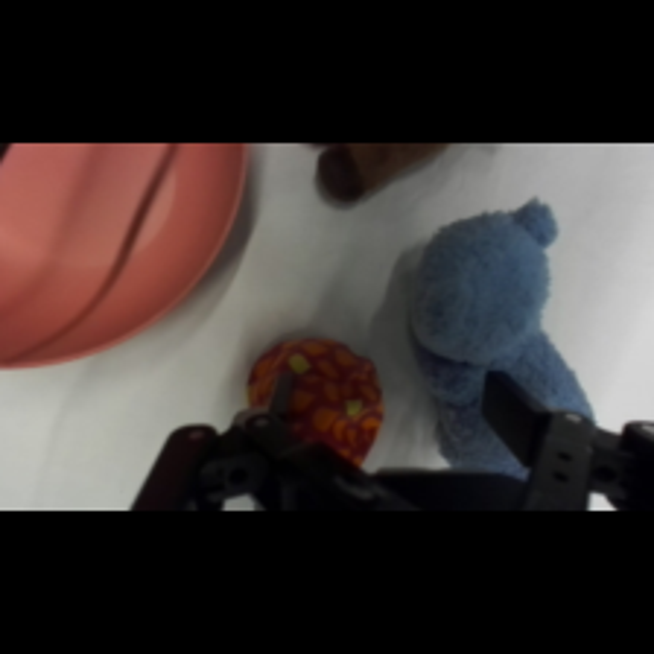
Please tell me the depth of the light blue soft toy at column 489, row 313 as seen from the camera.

0.142m

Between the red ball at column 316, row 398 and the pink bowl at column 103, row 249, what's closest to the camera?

The red ball

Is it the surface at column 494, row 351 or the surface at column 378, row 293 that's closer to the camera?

The surface at column 494, row 351

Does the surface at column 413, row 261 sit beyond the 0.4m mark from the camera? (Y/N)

N

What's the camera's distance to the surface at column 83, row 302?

0.171m

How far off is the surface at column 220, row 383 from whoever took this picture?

0.205m

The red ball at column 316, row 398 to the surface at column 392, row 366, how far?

0.076m

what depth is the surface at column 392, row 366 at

0.219m

